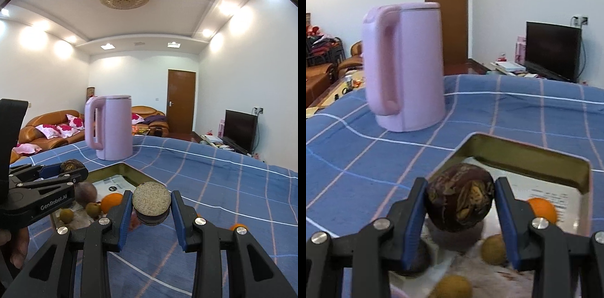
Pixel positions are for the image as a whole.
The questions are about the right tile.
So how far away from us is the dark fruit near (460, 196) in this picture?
around 10.0 cm
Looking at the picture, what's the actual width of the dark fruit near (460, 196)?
around 3.4 cm
